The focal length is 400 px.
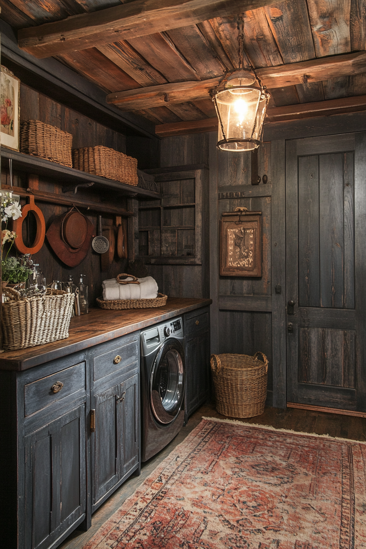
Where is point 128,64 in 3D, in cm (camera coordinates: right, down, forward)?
(-36, -138, 262)

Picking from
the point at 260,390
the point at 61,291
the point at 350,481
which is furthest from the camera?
the point at 260,390

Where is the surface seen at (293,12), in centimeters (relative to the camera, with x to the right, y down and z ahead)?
(58, -136, 207)

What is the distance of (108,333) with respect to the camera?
2070mm

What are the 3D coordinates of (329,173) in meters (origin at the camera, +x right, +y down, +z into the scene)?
(1.24, -0.85, 3.37)

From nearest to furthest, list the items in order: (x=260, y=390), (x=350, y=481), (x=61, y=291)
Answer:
(x=61, y=291)
(x=350, y=481)
(x=260, y=390)

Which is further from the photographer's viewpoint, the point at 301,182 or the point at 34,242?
the point at 301,182

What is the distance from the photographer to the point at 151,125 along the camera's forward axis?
12.3ft

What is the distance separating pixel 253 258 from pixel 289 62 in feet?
5.15

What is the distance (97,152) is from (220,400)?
7.17ft

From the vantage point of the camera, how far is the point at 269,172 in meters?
3.53

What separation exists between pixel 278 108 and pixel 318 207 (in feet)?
3.03

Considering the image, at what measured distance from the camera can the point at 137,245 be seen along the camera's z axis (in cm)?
377

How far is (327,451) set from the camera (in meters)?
2.70

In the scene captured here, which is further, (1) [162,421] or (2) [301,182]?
(2) [301,182]

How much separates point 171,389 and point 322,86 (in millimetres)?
2523

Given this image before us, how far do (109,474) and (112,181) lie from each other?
6.46ft

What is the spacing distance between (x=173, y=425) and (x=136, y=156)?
2450mm

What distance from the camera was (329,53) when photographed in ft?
8.23

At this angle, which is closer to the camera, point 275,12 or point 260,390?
point 275,12

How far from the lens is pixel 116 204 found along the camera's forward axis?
11.7 ft

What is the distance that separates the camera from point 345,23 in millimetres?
2150

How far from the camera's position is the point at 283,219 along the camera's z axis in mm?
3490
